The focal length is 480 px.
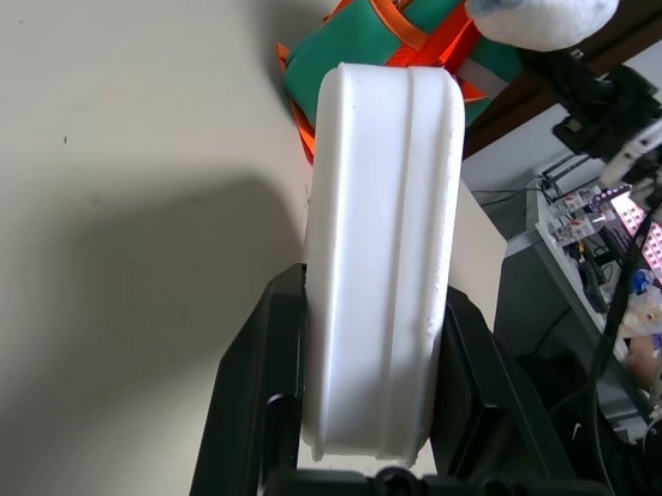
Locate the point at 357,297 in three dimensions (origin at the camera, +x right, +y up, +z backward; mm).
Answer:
(6, -11, -104)

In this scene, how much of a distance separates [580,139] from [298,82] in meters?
0.217

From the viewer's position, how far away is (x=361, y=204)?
101 mm

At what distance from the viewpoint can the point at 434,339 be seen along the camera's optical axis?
0.105 m

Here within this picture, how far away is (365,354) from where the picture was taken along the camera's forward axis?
0.105 metres

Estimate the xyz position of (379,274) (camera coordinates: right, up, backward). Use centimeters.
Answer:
(1.0, -0.6, -10.3)

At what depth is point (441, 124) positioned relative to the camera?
0.100m

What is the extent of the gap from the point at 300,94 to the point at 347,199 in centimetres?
29.7

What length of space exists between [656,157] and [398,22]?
0.682 feet

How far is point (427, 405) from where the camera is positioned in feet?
0.351

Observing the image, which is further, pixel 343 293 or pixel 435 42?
pixel 435 42

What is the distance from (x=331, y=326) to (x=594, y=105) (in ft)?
1.084

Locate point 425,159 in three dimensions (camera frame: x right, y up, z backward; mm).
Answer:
(20, 19, -101)

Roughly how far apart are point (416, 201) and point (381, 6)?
0.929 ft

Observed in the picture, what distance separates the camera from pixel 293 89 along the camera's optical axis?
377 millimetres

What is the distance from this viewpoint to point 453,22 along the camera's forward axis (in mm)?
331

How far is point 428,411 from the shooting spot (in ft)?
0.353

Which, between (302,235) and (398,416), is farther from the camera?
(302,235)

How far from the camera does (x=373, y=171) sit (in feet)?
0.330

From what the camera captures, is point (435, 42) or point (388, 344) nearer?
point (388, 344)

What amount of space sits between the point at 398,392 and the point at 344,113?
0.062 m
